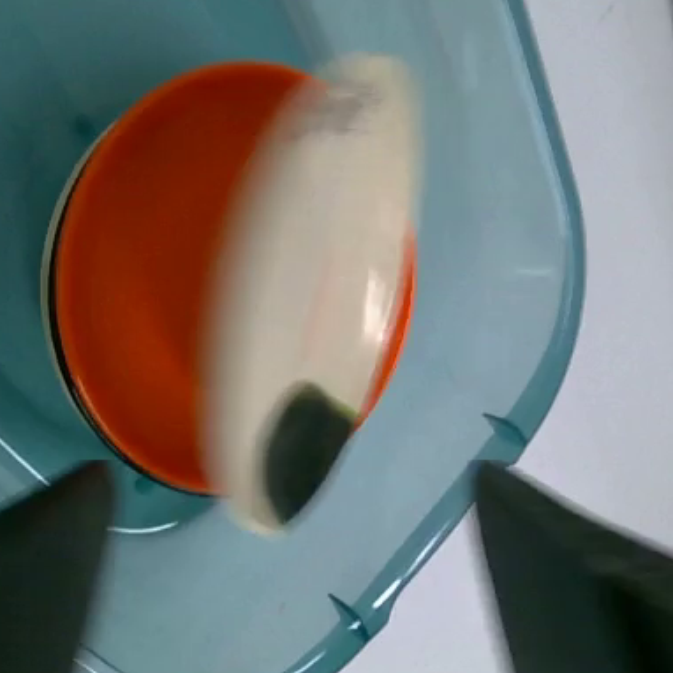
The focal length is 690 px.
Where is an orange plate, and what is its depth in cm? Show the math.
Location: (138, 247)
Edges: (114, 447), (203, 68)
Apparent size = √((203 − 114)² + (447 − 68)²) = 389 px
Real size ≈ 11.7 cm
Distance from the camera = focal length × real size / apparent size = 690 × 11.7 / 389 = 20.8 cm
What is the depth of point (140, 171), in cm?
20.0
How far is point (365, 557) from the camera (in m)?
0.258
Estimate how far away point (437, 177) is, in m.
0.339
